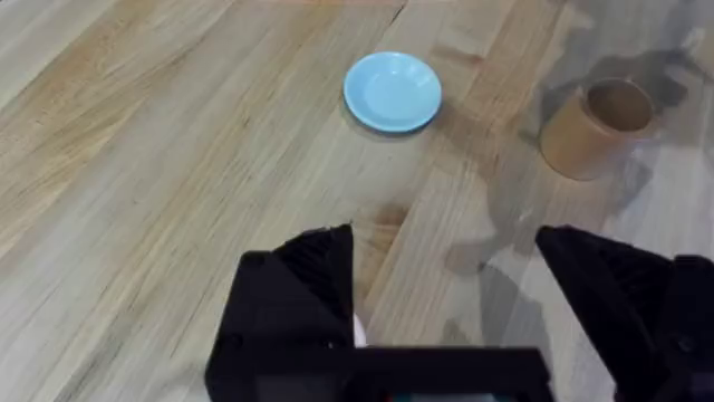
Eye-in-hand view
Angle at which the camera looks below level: 66 degrees
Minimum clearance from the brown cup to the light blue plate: 82 millimeters
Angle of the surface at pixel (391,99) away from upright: 89 degrees
